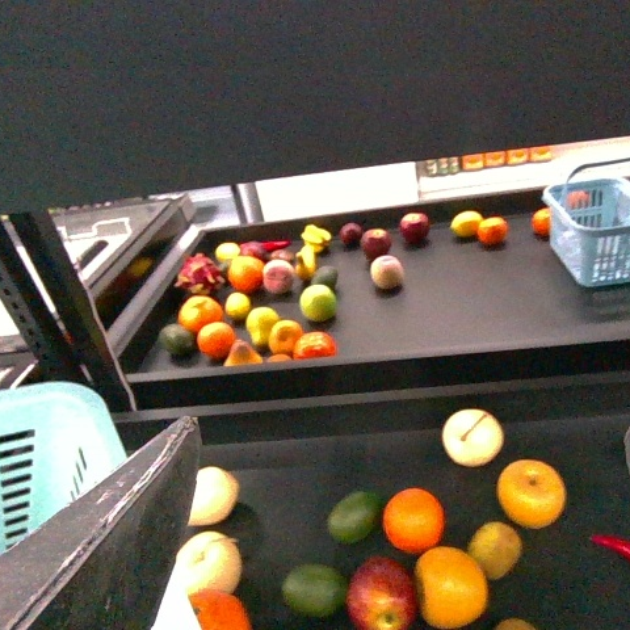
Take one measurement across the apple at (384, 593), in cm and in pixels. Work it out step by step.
Physical size ≈ 8.1 cm
Opposite edges: (347, 593), (415, 593)
Apparent size = 415 - 347 = 68 px
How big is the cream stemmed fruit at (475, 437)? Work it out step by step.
Physical size ≈ 9.6 cm
Opposite edges: (441, 437), (503, 437)
Apparent size = 503 - 441 = 62 px
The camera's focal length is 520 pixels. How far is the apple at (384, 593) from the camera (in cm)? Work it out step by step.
Distance = focal length × physical size / apparent size = 520 × 8.1 / 68 = 61.9 cm
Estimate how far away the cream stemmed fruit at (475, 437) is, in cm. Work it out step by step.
Distance = focal length × physical size / apparent size = 520 × 9.6 / 62 = 80.5 cm
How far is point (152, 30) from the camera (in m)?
0.263
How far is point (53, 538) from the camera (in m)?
0.070
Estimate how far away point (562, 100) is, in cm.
28.6
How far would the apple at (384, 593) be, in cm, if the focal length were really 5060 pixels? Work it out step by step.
Distance = focal length × physical size / apparent size = 5060 × 8.1 / 68 = 602.7 cm
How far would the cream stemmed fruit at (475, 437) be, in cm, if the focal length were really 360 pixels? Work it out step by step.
Distance = focal length × physical size / apparent size = 360 × 9.6 / 62 = 55.7 cm
